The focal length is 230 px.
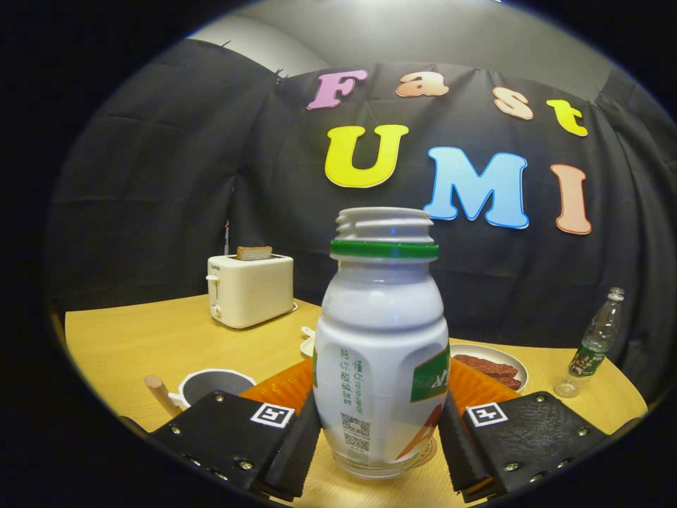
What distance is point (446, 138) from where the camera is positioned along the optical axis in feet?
2.164

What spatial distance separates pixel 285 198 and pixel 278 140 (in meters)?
0.378

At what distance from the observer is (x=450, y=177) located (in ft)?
2.159

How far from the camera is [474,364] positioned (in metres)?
0.327

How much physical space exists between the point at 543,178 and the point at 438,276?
0.549 metres

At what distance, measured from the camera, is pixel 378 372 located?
67mm

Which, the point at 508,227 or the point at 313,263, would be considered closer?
the point at 508,227

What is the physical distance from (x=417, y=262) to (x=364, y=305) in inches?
0.97

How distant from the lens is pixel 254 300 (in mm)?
517

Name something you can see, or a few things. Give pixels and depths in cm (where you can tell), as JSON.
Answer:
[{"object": "wooden table", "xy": [139, 339]}, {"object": "plate", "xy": [509, 360], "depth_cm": 30.7}, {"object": "dark-lined cup", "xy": [215, 386]}, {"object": "toaster", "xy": [250, 289], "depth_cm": 51.1}, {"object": "orange mat", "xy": [283, 386], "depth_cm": 9.5}, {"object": "clear water bottle", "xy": [593, 343]}]

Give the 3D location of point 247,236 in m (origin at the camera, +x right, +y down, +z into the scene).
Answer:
(-0.428, -0.094, 1.027)

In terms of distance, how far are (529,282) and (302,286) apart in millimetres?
817

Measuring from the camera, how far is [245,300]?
0.498 metres

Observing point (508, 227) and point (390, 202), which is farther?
point (390, 202)

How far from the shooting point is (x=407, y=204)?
724 millimetres

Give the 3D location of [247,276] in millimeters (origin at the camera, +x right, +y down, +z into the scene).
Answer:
(-212, 57, 502)

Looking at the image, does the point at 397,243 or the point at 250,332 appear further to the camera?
the point at 250,332

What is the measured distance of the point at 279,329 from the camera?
496 mm
